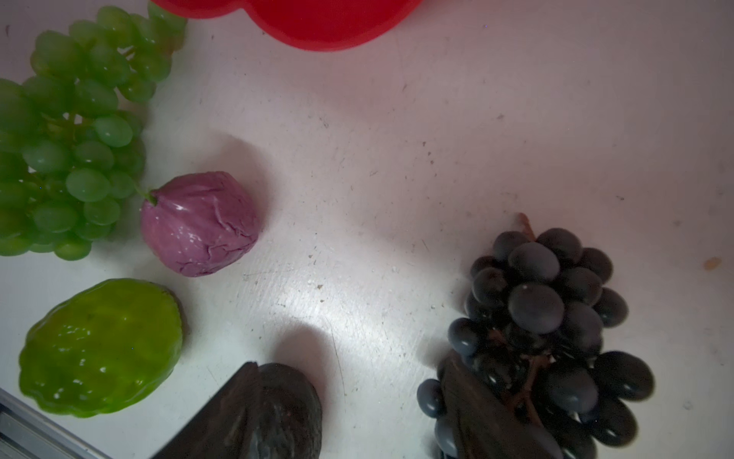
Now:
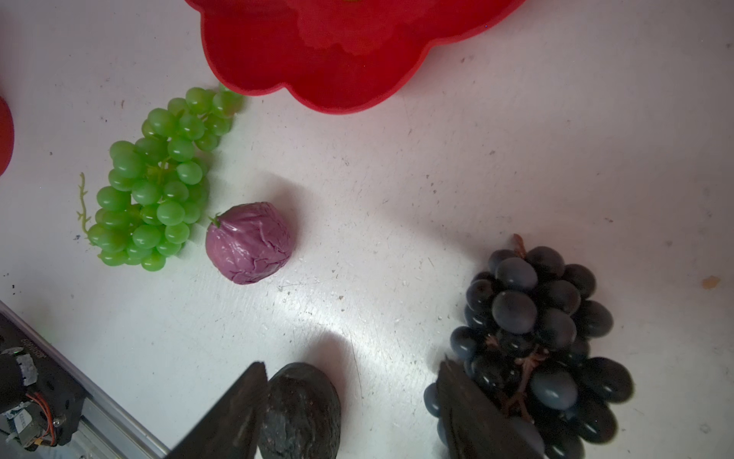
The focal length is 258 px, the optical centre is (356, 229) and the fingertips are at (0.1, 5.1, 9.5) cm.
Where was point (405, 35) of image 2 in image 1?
out of view
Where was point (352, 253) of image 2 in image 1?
[332, 235]
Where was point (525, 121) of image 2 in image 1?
[539, 80]
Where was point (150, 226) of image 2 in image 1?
[58, 202]
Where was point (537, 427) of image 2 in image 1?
[547, 428]
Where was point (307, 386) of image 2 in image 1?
[283, 394]
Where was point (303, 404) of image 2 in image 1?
[278, 416]
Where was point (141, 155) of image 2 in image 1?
[33, 102]
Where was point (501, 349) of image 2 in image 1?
[508, 344]
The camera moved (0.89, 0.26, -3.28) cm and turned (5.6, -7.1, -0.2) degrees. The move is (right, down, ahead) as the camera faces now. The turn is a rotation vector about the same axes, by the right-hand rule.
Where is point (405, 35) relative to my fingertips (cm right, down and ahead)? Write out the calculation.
In image 1: out of view, so can't triangulate
Estimated depth ≈ 18.3 cm
Right of the camera ≈ 3.5 cm
Down from the camera ≈ -12.9 cm
Offset = (right, down, depth) - fingertips = (3.5, -12.9, 18.3) - (0.1, 5.1, 9.5) = (3.4, -18.0, 8.8) cm
If I closed now, would that point be between the fingertips? no
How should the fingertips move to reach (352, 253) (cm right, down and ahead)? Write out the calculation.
In image 1: (332, 235)
Lens distortion: small
Without the rotation = (332, 235) rotated by (-5.6, 7.1, 0.2) degrees = (364, 260)
Shift in x = 364 - 352 = 12 px
Pixels from centre = 364 - 356 = 8 px
Depth = (focal length × move right - pixels from centre × move ahead) / shift = (258 × 0.89 - 8 × (-3.28)) / 12 = (229.62 - (-26.24)) / 12 = 255.86 / 12 = 21.3 cm
Right of the camera = (x - centre x) × depth / focal length = (352 - 356) × 21.3 / 258 = -0.3 cm
Down from the camera = (y - centre y) × depth / focal length = (253 - 229) × 21.3 / 258 = 2.0 cm
Offset = (right, down, depth) - fingertips = (-0.3, 2.0, 21.3) - (0.1, 5.1, 9.5) = (-0.4, -3.1, 11.8) cm
If I closed now, would that point be between the fingertips? no
